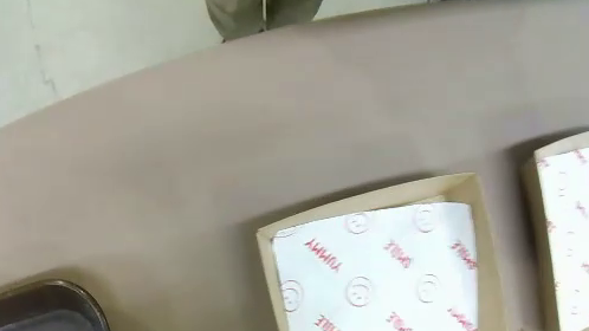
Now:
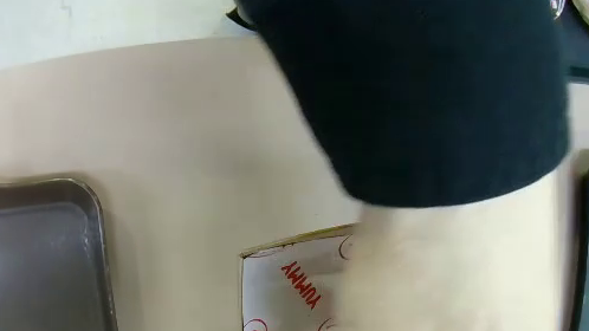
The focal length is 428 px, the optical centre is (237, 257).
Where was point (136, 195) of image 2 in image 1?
[149, 283]
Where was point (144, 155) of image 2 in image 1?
[148, 228]
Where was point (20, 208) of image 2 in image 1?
[6, 327]
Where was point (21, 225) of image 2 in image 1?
out of view
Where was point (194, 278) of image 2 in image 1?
out of view
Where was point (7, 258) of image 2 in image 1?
out of view
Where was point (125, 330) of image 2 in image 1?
out of view
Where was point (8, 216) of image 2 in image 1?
out of view
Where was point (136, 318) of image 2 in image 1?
out of view
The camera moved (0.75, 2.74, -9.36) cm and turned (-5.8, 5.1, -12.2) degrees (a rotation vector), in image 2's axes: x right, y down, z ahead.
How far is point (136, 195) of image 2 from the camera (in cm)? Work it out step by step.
Same point in image 1: (149, 283)
Lens distortion: small
Without the rotation = (149, 283) rotated by (5.8, -5.1, 12.2) degrees = (110, 216)
Parallax in x = 110 − 136 = -26 px
Pixels from centre = 110 − 237 = -127 px
Depth = (focal length × move right − pixels from centre × move ahead) ÷ parallax = (428 × 0.75 − (-127) × (-9.36)) ÷ (-26) = (321 − 1188.72) ÷ (-26) = -867.72 ÷ (-26) = 33.4 cm
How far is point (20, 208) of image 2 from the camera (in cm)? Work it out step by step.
Same point in image 1: (6, 327)
Lens distortion: too large to triangulate
Estimated depth ≈ 33.0 cm
